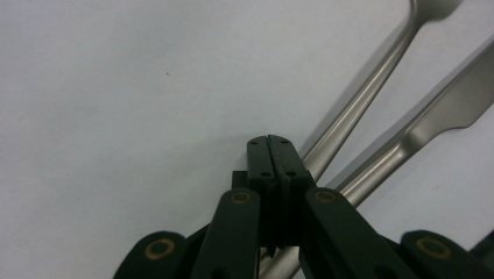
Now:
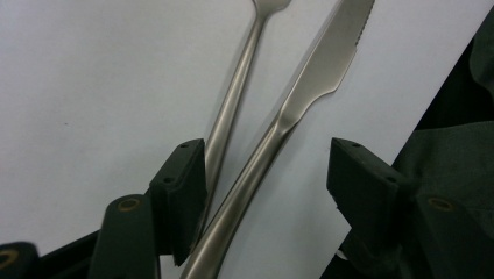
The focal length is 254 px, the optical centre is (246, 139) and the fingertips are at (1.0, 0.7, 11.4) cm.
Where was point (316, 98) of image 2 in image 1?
[445, 128]
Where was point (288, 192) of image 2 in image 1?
[379, 222]
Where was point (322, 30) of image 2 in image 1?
[473, 57]
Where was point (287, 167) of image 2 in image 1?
[388, 194]
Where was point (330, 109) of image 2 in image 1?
[453, 145]
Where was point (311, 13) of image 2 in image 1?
[468, 34]
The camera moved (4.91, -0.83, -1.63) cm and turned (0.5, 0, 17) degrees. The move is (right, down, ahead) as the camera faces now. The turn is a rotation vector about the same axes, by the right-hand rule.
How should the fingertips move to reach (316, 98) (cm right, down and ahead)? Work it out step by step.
Match in image 1: (445, 128)
Lens distortion: small
Without the rotation = (445, 128) rotated by (-0.5, 0, -17) degrees = (433, 73)
Shift in x = 433 - 316 = 117 px
Pixels from centre = 433 - 246 = 187 px
Depth = (focal length · move right - pixels from centre · move ahead) / shift = (254 · 4.91 - 187 · (-1.63)) / 117 = (1247.14 - (-304.81)) / 117 = 1551.95 / 117 = 13.3 cm
Right of the camera = (x - centre x) · depth / focal length = (316 - 246) · 13.3 / 254 = 3.7 cm
Down from the camera = (y - centre y) · depth / focal length = (98 - 139) · 13.3 / 254 = -2.1 cm
Offset = (right, down, depth) - fingertips = (3.7, -2.1, 13.3) - (1.0, 0.7, 11.4) = (2.7, -2.8, 1.9) cm
Between the fingers? no
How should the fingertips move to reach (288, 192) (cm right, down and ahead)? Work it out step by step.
Match in image 1: (379, 222)
Lens distortion: small
Without the rotation = (379, 222) rotated by (-0.5, 0, -17) degrees = (398, 182)
Shift in x = 398 - 288 = 110 px
Pixels from centre = 398 - 246 = 152 px
Depth = (focal length · move right - pixels from centre · move ahead) / shift = (254 · 4.91 - 152 · (-1.63)) / 110 = (1247.14 - (-247.76)) / 110 = 1494.9 / 110 = 13.6 cm
Right of the camera = (x - centre x) · depth / focal length = (288 - 246) · 13.6 / 254 = 2.2 cm
Down from the camera = (y - centre y) · depth / focal length = (192 - 139) · 13.6 / 254 = 2.8 cm
Offset = (right, down, depth) - fingertips = (2.2, 2.8, 13.6) - (1.0, 0.7, 11.4) = (1.2, 2.1, 2.2) cm
Between the fingers? no
